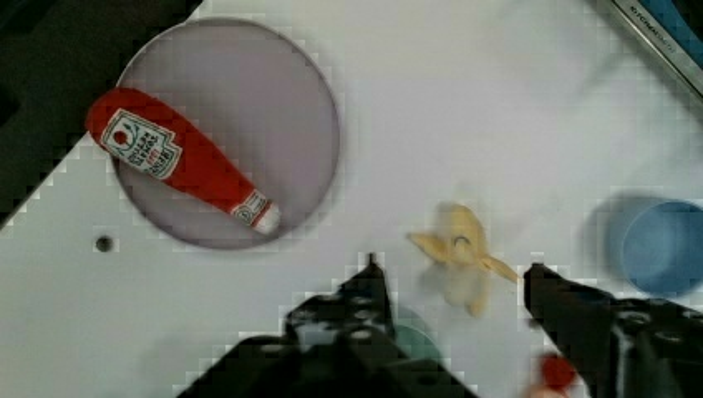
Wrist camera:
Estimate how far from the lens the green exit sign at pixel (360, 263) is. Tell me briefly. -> No green exit sign in view, so I can't say.
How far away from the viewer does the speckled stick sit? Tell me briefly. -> I can't tell, because I don't see any speckled stick.
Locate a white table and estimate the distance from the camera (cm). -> (463, 100), 57.7 cm
